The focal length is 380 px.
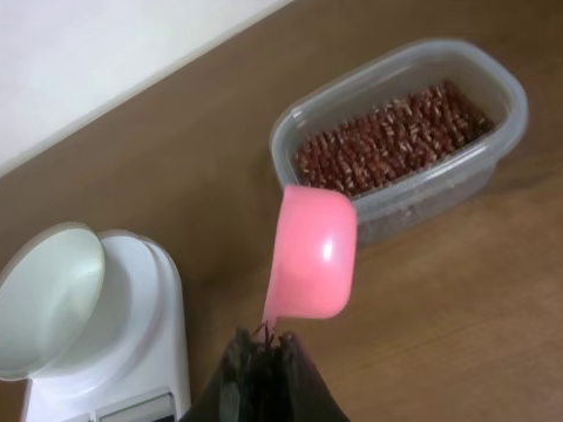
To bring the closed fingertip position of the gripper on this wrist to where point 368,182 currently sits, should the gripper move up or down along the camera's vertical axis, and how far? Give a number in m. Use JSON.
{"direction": "up", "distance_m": 0.055}

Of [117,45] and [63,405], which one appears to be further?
[117,45]

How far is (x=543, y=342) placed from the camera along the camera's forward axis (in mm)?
224

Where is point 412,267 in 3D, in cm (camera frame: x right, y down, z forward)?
(9.4, 4.1, 27.7)

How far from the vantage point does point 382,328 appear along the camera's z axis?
0.262 metres

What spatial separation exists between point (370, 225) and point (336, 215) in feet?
0.552

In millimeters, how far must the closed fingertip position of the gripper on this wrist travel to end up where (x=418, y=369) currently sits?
184

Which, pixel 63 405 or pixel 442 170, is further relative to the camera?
pixel 63 405

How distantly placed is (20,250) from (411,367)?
0.487m

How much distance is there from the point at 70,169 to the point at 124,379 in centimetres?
36.3

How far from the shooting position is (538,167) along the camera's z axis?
11.02 inches

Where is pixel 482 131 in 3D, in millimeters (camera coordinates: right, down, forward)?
(138, -54, 263)

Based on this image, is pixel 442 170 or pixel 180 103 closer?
pixel 442 170

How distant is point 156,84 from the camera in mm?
574

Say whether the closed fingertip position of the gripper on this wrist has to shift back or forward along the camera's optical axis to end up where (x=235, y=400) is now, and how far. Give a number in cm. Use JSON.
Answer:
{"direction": "back", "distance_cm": 3.5}

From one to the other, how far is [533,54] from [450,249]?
202 mm

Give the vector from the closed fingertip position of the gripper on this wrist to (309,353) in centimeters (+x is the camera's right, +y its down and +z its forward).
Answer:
(2.2, 6.7, 17.8)

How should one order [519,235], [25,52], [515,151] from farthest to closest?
[25,52], [515,151], [519,235]

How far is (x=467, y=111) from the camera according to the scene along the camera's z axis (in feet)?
0.900

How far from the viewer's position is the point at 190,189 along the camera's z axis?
1.361 ft

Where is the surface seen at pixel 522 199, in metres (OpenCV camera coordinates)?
(0.170, -0.008, 0.272)

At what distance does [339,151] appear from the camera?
0.954 ft

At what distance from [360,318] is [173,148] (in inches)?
12.35

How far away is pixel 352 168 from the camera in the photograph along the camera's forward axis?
0.914ft

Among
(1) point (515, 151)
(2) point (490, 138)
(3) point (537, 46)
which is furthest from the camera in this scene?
(3) point (537, 46)

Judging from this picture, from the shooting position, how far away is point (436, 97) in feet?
0.950

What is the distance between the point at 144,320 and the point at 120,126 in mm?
353
